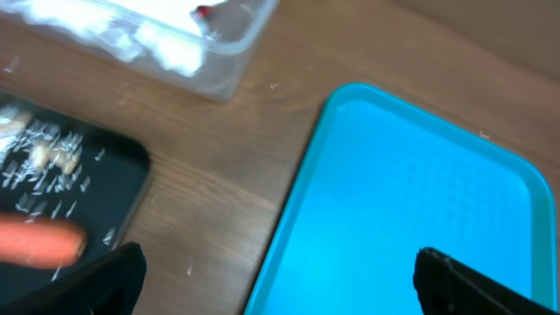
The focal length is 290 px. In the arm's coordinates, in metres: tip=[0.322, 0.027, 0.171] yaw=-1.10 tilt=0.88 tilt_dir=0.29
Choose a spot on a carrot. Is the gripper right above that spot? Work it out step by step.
Carrot: at (40, 243)
Spot straight below the gripper: (236, 271)
Offset right in the picture ≈ -0.147 m
Offset up in the picture ≈ 0.015 m
Picture right, in the arm's axes = (cos(yaw), sin(yaw)) = (cos(-1.10), sin(-1.10)) = (0.454, -0.891)
Picture up, in the arm's axes = (-sin(yaw), cos(yaw)) = (0.891, 0.454)
Move = offset right × picture right + offset up × picture up = -0.147 × (0.454, -0.891) + 0.015 × (0.891, 0.454) = (-0.053, 0.138) m
Goal = tip + move = (0.322, 0.027) + (-0.053, 0.138) = (0.269, 0.165) m
Length of the move = √((-0.053)² + 0.138²) = 0.148 m
Lined up (within 0.02 m)? 0.148 ≥ 0.02, so no
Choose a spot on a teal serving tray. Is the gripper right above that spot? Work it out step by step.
Teal serving tray: at (420, 192)
Spot straight below the gripper: (236, 271)
Offset right in the picture ≈ 0.203 m
Offset up in the picture ≈ 0.086 m
Picture right, in the arm's axes = (cos(yaw), sin(yaw)) = (cos(-1.10), sin(-1.10)) = (0.454, -0.891)
Picture up, in the arm's axes = (-sin(yaw), cos(yaw)) = (0.891, 0.454)
Move = offset right × picture right + offset up × picture up = 0.203 × (0.454, -0.891) + 0.086 × (0.891, 0.454) = (0.169, -0.142) m
Goal = tip + move = (0.322, 0.027) + (0.169, -0.142) = (0.491, -0.115) m
Length of the move = √(0.169² + (-0.142)²) = 0.221 m
Lined up (within 0.02 m)? 0.221 ≥ 0.02, so no
